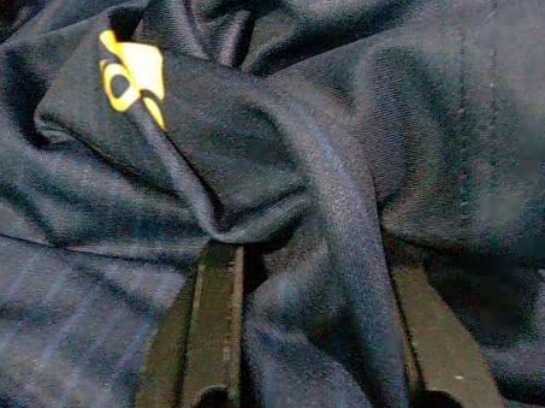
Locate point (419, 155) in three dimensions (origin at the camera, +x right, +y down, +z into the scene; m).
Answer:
(0.024, -0.008, 0.081)

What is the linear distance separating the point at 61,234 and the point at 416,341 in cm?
7.7

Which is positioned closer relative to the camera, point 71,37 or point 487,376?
point 487,376

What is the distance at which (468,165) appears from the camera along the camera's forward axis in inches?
3.00

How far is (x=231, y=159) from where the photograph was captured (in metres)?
0.09

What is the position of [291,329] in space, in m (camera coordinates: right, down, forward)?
(0.003, 0.020, 0.079)

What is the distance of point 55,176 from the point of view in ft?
0.34

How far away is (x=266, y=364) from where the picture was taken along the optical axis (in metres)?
0.08

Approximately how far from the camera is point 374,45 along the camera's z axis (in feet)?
0.27

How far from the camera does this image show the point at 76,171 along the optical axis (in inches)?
4.07

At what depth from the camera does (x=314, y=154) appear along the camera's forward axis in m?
0.07

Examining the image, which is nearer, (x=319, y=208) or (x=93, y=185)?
(x=319, y=208)

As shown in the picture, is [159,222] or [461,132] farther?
[159,222]

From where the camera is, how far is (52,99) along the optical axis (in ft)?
0.34

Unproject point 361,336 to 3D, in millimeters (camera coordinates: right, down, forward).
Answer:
(13, 19, 73)

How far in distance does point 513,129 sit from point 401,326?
33 millimetres

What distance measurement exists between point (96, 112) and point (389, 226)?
0.06 meters

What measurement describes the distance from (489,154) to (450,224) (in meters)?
0.01

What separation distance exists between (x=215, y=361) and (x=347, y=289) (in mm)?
22

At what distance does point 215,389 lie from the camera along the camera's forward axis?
67 millimetres

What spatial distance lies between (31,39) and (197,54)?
50mm
